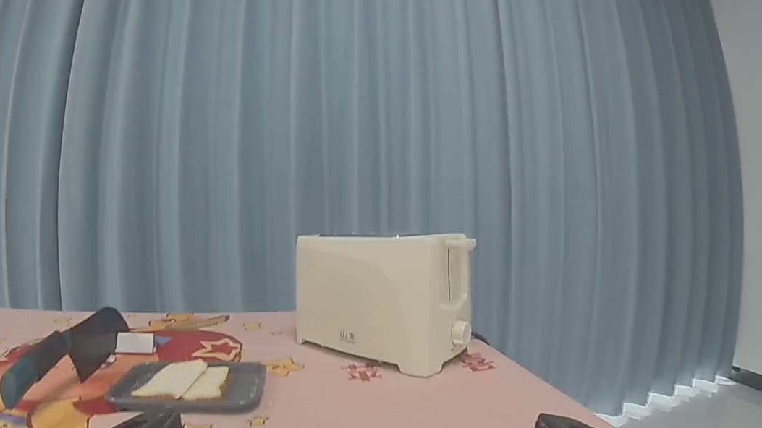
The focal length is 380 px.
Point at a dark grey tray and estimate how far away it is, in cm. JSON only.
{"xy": [242, 390], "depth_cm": 35.0}
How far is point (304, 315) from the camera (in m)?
0.519
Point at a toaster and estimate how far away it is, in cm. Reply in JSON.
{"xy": [392, 301], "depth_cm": 41.9}
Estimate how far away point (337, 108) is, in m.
1.225
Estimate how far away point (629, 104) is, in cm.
134.8
